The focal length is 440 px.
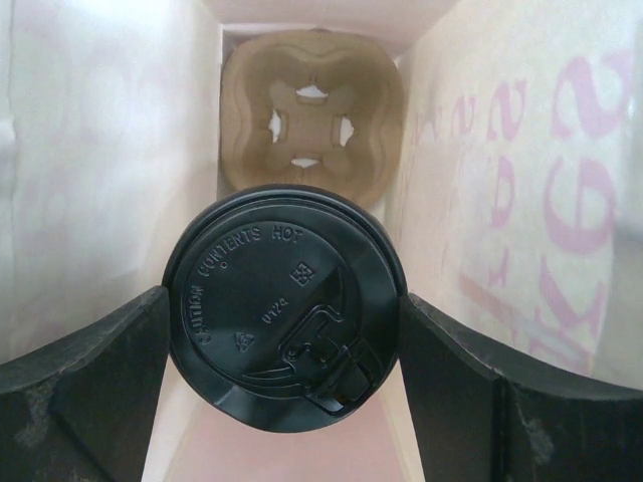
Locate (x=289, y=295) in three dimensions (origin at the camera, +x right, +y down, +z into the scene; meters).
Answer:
(-0.010, 0.017, 0.137)

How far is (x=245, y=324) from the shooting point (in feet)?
0.45

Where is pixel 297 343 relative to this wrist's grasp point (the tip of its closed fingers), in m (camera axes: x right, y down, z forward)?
(0.006, 0.013, -0.010)

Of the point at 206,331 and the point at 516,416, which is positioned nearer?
the point at 516,416

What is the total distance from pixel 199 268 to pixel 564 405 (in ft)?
0.34

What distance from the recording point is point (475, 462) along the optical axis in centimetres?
8.5

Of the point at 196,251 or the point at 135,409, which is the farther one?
the point at 196,251

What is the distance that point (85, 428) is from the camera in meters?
0.08

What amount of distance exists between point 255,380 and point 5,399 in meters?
0.09

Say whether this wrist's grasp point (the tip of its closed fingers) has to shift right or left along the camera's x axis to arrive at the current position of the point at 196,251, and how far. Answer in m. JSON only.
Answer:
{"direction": "left", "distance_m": 0.026}

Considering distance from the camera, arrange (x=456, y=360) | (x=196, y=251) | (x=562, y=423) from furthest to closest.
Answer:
1. (x=196, y=251)
2. (x=456, y=360)
3. (x=562, y=423)

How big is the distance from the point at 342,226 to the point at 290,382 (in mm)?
53

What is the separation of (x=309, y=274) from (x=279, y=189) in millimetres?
28

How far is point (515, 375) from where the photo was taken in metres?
0.08

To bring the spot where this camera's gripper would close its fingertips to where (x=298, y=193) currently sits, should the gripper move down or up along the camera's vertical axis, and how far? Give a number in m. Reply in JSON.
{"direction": "up", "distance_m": 0.035}

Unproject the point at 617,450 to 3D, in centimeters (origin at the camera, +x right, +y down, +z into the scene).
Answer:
(3.6, 2.5, 5.4)

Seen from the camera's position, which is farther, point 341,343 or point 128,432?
point 341,343

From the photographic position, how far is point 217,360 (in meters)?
0.14

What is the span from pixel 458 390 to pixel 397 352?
48 mm

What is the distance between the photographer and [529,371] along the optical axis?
0.08m

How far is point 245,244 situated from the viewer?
5.33 inches

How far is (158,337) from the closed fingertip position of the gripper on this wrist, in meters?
0.04

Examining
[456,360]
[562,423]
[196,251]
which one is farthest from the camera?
[196,251]

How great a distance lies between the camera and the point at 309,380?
0.14 metres

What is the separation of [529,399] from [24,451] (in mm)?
76

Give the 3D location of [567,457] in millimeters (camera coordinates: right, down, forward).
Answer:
(33, 29, 60)

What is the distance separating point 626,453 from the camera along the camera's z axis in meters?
0.05
